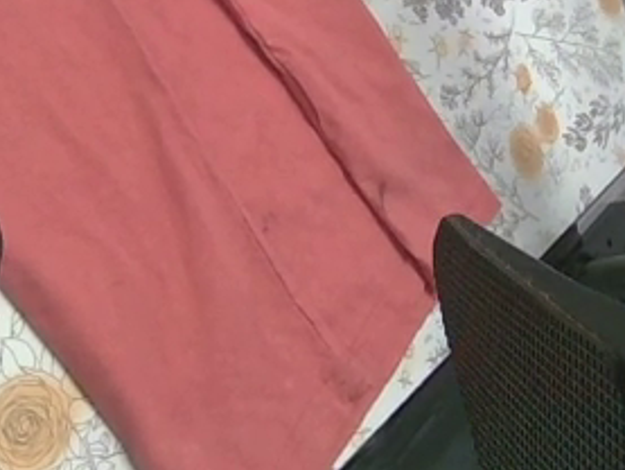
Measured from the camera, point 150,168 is 0.408 meters away.
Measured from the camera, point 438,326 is 0.540 meters away.
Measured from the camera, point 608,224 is 0.684 meters away.
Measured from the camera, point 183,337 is 0.406 meters away.
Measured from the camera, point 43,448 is 0.357 meters away.
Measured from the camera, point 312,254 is 0.472 meters away.
